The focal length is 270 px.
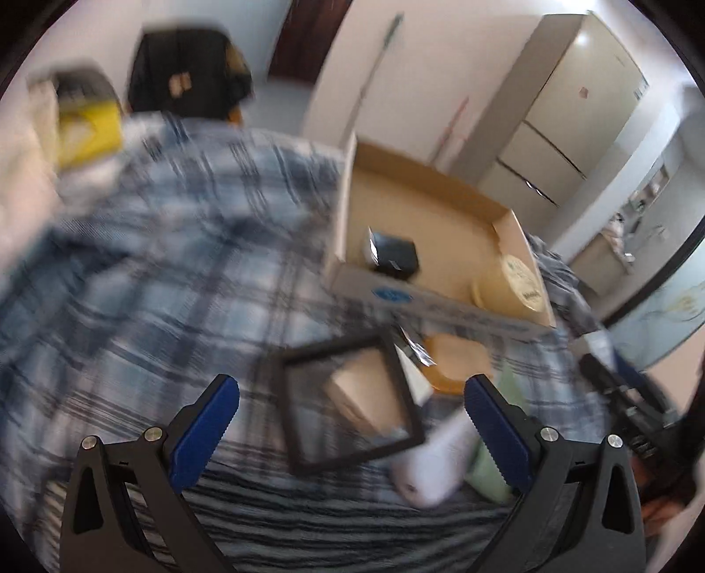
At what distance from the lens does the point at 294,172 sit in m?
0.249

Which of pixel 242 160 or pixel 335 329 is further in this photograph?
pixel 242 160

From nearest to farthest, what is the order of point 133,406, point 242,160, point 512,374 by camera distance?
point 133,406
point 512,374
point 242,160

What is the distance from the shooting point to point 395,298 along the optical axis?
19.4 centimetres

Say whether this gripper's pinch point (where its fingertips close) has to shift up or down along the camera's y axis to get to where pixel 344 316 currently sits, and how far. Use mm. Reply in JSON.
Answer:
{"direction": "up", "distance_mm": 21}

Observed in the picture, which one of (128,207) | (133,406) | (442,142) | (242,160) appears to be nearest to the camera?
(133,406)

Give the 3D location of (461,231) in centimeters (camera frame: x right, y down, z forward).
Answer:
(13.4, -8.1, 30.9)

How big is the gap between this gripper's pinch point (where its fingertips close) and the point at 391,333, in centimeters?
3.2

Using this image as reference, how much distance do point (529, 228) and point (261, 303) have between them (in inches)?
61.70

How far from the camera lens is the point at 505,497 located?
0.135 m

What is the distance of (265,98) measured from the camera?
2.332 metres

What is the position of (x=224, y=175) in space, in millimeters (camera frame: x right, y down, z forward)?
(-115, -109, 206)

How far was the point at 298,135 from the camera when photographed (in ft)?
6.349

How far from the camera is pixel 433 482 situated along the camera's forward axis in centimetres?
12.5

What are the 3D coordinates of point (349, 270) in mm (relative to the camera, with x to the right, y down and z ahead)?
(-2, -17, 173)

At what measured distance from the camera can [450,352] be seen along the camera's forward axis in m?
0.186

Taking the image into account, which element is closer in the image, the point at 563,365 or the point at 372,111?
the point at 563,365

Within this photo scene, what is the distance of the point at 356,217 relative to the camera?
0.820ft

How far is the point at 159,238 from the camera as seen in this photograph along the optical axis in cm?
14.6

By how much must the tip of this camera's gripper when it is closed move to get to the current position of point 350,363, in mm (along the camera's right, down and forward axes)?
(-1, 3, 21)

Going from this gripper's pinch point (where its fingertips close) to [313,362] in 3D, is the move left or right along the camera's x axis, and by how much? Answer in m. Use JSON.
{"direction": "left", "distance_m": 0.021}

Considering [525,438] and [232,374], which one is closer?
[525,438]

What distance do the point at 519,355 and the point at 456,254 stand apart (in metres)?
0.131

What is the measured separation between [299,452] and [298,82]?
437.8 centimetres

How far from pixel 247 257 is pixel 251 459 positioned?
0.461ft

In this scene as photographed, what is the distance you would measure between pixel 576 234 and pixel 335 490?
192.6cm

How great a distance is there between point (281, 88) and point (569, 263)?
12.454 feet
